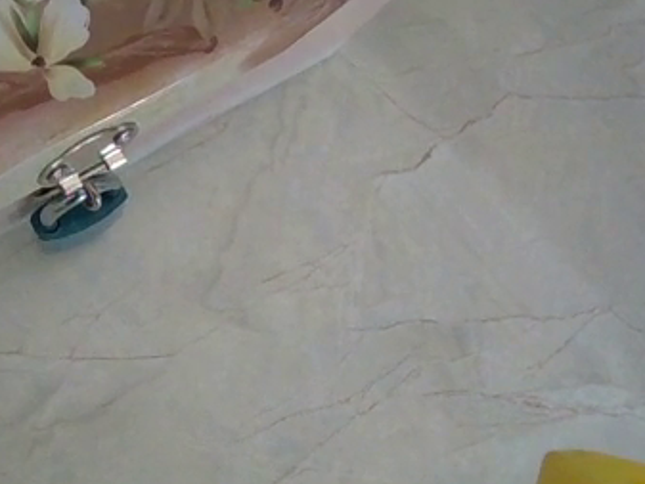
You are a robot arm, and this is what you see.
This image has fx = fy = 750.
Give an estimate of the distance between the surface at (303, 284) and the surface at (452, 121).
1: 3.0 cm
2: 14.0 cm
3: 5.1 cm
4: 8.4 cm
4
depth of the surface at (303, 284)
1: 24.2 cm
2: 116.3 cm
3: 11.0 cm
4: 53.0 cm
1
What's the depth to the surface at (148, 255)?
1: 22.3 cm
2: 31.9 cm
1
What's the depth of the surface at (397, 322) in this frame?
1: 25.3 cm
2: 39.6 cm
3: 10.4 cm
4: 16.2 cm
1
